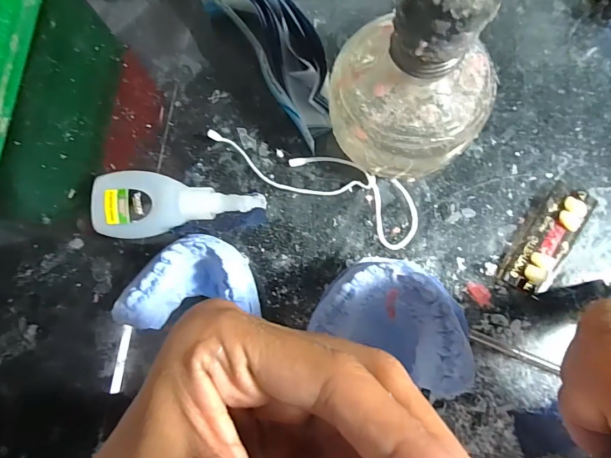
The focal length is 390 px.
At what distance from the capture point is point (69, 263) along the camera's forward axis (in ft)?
0.705

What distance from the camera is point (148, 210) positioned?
0.201 meters

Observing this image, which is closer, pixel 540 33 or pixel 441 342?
pixel 441 342

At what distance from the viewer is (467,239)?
8.25 inches

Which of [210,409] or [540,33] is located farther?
[540,33]

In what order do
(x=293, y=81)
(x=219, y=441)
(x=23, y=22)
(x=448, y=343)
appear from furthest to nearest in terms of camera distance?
(x=23, y=22) > (x=293, y=81) > (x=448, y=343) > (x=219, y=441)

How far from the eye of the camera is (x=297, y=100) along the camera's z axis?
0.210m

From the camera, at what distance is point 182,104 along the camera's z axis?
231 mm

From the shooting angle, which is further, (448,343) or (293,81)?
(293,81)

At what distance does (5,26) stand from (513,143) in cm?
29.7

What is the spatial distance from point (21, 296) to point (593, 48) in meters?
0.349

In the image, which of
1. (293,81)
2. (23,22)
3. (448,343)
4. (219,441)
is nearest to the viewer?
(219,441)

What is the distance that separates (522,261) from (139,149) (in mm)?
217

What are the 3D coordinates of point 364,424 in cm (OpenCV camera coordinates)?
(1.2, 4.1, 8.1)

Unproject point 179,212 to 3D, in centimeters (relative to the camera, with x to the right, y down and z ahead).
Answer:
(-6.6, -0.8, 20.1)

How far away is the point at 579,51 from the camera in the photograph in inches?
8.86

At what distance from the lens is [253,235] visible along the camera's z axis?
21.4 cm

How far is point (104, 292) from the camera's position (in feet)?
0.696

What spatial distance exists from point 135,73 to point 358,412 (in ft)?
0.775

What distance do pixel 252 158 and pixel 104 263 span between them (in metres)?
0.101

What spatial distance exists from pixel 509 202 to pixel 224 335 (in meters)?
0.178

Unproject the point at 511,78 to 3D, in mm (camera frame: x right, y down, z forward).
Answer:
(116, -85, 225)

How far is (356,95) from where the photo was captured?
0.178m
